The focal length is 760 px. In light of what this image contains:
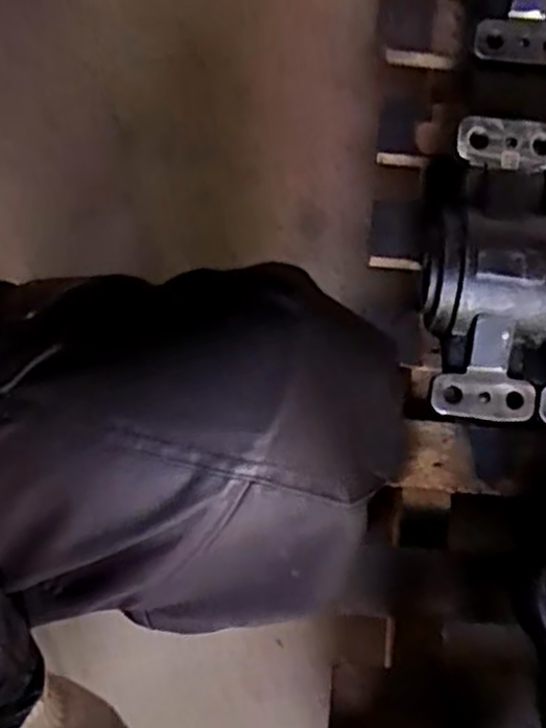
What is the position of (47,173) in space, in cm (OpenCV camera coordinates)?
(-26.5, -22.0, 96.1)

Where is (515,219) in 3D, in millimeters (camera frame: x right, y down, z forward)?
(190, -111, 600)

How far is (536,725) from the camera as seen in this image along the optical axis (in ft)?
1.960

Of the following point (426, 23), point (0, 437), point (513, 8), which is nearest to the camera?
point (0, 437)

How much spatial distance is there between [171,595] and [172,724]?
1.393 feet

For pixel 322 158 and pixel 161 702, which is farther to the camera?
pixel 322 158

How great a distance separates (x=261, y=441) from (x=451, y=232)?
0.385 metres

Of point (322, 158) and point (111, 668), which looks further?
point (322, 158)

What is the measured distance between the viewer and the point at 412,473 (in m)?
0.651

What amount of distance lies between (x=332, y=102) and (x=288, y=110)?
5.3cm

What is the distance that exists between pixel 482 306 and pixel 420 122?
0.246 meters

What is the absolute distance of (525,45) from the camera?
0.696 meters

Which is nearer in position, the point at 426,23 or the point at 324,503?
the point at 324,503

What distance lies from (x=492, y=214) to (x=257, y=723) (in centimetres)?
50.8

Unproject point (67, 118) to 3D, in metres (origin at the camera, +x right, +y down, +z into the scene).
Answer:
(-0.238, -0.282, 0.955)

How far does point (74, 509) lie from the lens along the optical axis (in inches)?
12.83

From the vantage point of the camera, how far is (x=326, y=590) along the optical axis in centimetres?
31.3

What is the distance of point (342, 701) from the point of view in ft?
2.014

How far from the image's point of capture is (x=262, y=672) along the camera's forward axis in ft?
2.332

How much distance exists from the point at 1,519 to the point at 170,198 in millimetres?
639

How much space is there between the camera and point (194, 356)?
29.0 centimetres

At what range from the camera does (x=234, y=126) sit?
0.921 metres

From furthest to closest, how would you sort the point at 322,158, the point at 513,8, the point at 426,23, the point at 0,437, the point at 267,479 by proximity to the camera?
the point at 322,158 > the point at 426,23 > the point at 513,8 > the point at 0,437 > the point at 267,479
